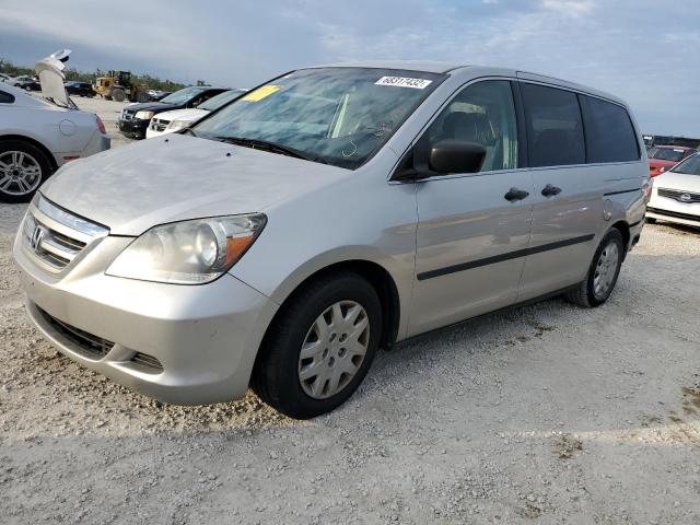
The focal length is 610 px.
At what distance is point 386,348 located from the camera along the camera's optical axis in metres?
3.18

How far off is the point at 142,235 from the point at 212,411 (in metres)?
0.96

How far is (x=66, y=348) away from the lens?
262 centimetres

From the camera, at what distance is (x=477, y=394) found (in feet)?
11.1

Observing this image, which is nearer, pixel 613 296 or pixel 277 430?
pixel 277 430

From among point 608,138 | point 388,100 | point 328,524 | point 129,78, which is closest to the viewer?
point 328,524

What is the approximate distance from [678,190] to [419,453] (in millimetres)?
9099

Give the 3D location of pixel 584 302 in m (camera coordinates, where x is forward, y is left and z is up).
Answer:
(5.01, -1.94, -0.33)

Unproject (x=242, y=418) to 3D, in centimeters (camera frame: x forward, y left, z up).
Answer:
(284, 51, -73)

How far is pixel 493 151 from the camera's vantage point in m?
3.59

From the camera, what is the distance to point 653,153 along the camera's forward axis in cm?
1595

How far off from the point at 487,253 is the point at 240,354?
65.2 inches

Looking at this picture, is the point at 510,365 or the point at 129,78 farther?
the point at 129,78

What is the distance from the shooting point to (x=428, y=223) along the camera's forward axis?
306 cm

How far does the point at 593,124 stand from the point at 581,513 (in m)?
3.16

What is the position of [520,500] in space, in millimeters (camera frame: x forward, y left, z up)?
(2494, -701, -980)

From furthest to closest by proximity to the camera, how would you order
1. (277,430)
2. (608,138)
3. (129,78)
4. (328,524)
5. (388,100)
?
(129,78)
(608,138)
(388,100)
(277,430)
(328,524)

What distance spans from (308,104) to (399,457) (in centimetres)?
204

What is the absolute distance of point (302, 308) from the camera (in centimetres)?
258

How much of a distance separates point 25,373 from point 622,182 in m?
4.37

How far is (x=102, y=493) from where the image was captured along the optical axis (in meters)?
2.25

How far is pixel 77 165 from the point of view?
10.6 feet
